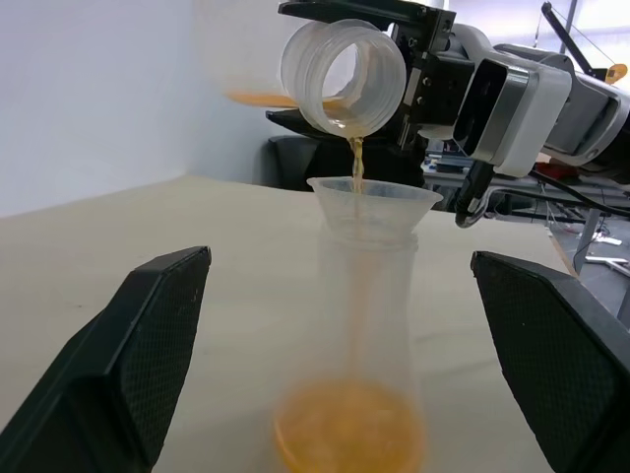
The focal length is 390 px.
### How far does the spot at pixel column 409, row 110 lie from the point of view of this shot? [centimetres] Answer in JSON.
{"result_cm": 19.7}

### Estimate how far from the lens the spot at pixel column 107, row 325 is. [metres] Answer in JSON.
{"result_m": 0.062}

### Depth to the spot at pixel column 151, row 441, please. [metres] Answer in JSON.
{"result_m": 0.067}

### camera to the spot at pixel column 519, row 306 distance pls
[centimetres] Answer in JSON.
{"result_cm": 8.0}

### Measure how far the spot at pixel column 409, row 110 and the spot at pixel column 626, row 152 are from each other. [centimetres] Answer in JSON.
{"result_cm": 17.0}

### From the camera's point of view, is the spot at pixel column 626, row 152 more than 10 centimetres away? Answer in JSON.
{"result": true}

